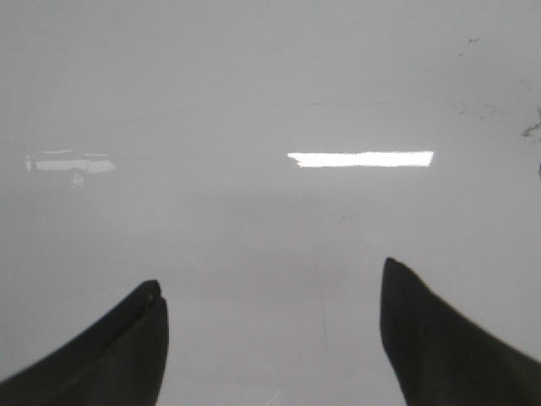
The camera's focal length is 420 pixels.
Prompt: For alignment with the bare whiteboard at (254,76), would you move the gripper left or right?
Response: left

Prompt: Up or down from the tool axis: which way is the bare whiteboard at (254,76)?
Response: up

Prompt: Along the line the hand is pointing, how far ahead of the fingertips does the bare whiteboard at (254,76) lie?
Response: 28.8 centimetres

